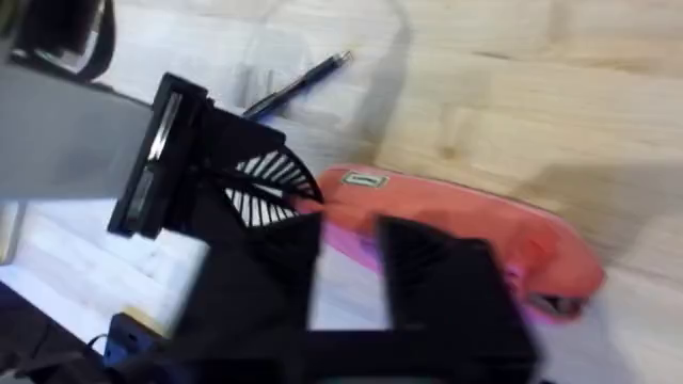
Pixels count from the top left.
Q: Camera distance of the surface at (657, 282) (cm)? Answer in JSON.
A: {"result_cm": 26.9}
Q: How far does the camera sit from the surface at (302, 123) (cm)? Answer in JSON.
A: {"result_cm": 39.0}
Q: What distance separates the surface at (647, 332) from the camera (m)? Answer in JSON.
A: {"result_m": 0.272}
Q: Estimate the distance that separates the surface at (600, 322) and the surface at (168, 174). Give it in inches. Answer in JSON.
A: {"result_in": 12.3}
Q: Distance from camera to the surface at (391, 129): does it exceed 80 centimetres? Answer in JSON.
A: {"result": false}
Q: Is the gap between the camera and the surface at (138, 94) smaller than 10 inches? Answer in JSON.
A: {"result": false}
